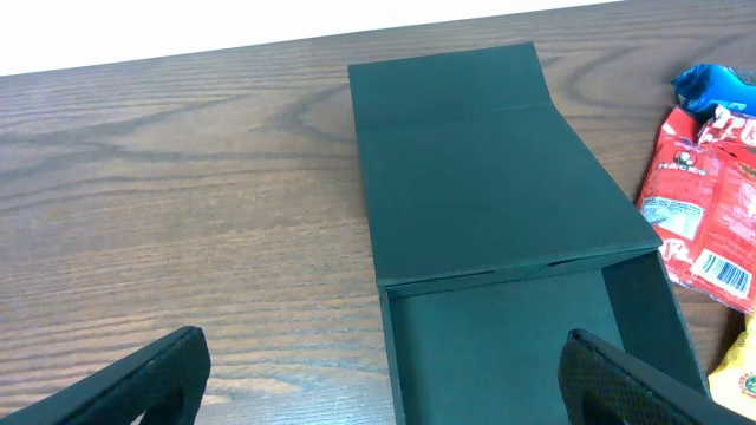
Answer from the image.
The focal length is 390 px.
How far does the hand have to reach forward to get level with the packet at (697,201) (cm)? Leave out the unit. 22.7
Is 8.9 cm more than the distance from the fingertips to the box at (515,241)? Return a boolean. false
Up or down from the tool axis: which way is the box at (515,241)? down
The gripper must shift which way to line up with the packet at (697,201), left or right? right
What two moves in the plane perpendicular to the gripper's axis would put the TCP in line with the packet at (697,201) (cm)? right 27.2, then down 6.2
